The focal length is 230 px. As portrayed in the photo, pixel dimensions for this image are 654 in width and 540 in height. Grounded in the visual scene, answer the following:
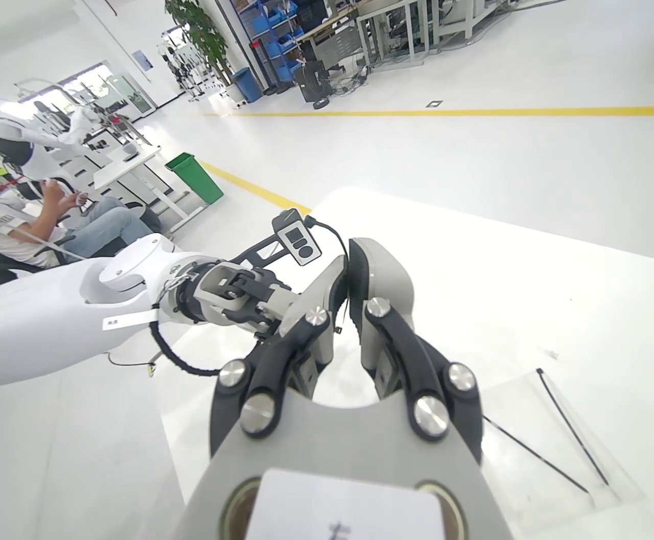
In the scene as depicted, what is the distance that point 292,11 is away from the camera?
12.054 ft

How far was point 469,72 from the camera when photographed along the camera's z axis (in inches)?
91.83

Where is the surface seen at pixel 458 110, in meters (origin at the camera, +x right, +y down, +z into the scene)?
(0.978, -1.245, 1.986)

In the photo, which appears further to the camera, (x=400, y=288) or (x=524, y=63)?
(x=524, y=63)

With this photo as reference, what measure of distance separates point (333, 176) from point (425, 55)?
2.420 m

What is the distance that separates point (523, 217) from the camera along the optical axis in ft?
3.794

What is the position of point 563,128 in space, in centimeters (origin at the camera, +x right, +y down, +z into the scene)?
(135.5, -77.4, 142.0)

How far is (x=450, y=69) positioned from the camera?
2.551 meters

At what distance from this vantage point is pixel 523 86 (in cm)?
185.7

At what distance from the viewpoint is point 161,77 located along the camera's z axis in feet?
15.965

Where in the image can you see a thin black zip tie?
[339, 330]

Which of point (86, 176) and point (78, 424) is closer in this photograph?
point (78, 424)

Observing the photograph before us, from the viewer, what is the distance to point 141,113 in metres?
4.909

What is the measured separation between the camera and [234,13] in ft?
13.108

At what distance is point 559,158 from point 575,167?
114mm

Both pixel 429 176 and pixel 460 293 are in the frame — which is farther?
pixel 429 176

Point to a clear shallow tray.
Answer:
[623, 491]

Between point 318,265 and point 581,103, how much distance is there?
2173 mm

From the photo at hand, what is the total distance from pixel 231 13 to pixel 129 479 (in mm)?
6094
